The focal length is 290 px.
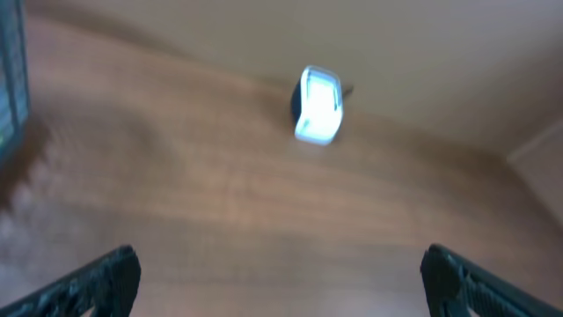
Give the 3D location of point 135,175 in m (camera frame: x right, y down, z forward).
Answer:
(-0.195, 0.022, 0.379)

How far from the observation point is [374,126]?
0.737 metres

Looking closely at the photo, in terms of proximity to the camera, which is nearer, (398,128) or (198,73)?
(198,73)

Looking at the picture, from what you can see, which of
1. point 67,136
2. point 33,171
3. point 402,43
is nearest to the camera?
point 33,171

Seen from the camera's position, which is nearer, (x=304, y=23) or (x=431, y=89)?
(x=304, y=23)

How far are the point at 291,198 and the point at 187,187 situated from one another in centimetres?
16.2

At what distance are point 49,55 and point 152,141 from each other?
0.235m

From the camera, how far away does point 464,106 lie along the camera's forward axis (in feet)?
2.565

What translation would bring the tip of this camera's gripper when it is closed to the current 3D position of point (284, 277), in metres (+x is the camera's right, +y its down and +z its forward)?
(0.004, 0.119, 0.272)

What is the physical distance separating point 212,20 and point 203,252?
1.446 feet

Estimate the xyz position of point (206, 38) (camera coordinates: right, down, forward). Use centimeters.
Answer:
(-15.6, -24.7, 58.3)

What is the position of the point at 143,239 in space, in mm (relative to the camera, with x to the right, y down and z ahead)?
(-161, 93, 330)

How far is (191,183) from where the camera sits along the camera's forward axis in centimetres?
40.6

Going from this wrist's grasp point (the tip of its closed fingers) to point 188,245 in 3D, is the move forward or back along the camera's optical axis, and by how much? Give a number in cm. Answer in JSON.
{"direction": "forward", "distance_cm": 25.0}

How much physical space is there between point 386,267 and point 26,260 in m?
0.450

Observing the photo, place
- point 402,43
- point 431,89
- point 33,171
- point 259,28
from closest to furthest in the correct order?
point 33,171, point 259,28, point 402,43, point 431,89

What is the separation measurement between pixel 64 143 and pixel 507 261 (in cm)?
80.9

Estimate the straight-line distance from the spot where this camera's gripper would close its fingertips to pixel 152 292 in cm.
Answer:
26.5

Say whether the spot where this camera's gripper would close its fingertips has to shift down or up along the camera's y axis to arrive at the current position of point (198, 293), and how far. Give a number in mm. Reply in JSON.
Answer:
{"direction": "down", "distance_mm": 115}

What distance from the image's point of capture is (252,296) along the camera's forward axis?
336mm

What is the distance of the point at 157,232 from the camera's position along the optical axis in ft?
1.120

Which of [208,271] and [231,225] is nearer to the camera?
[208,271]

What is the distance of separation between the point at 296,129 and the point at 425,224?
1.026 ft

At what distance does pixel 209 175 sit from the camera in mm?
427

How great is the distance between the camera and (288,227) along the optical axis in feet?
1.380

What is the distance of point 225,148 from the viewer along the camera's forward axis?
477 mm

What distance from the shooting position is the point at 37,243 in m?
0.286
